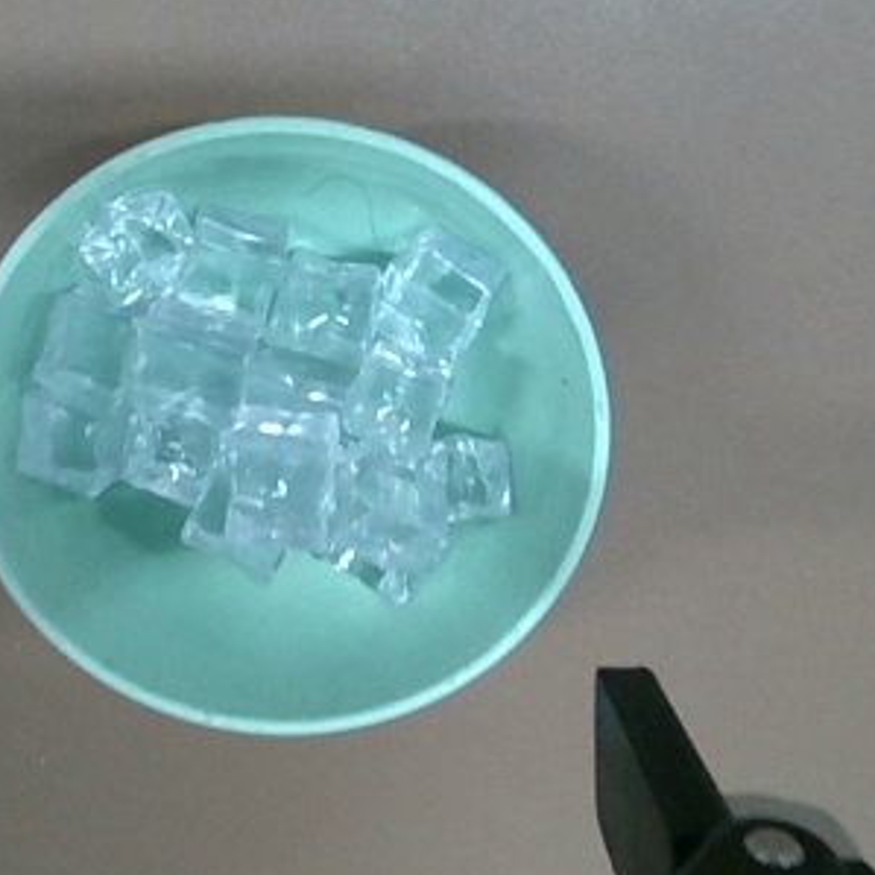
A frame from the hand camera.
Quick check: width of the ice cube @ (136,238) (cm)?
2.5 cm
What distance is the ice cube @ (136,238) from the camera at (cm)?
24.5 cm
